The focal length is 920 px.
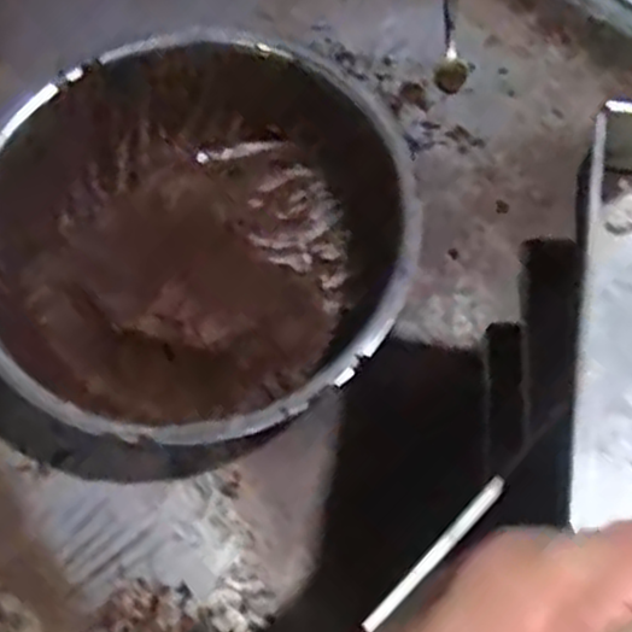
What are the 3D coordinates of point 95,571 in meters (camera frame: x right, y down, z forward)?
(-0.174, 0.201, 0.736)

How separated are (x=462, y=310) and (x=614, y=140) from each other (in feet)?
1.13

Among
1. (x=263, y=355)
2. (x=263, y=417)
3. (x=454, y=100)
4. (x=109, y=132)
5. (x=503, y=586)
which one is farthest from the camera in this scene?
(x=454, y=100)

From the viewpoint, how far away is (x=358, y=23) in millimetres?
956

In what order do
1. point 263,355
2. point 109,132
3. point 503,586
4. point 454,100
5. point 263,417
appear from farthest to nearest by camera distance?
point 454,100 > point 109,132 > point 263,355 > point 263,417 > point 503,586

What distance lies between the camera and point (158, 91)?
0.81 m

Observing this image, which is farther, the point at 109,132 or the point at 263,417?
the point at 109,132

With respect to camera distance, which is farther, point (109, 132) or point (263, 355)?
point (109, 132)

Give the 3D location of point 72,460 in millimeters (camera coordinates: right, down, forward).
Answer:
(-203, 120, 774)

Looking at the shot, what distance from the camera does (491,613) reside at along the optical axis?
0.548 ft

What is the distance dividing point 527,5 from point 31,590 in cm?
74.3

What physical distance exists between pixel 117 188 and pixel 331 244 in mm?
207

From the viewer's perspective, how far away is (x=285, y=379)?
29.10 inches

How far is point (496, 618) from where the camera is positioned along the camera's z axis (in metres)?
0.17

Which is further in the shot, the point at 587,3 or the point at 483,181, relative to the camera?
the point at 587,3

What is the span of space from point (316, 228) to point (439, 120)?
17.0cm

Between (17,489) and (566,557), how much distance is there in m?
0.67

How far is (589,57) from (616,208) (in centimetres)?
47.9

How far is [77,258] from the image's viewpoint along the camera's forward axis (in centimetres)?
82.3

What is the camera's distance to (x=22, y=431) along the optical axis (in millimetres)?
773

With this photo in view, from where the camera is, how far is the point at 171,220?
0.86 meters

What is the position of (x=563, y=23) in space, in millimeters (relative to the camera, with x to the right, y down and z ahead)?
(259, -306, 960)

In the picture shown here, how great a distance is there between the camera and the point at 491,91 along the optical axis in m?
0.91
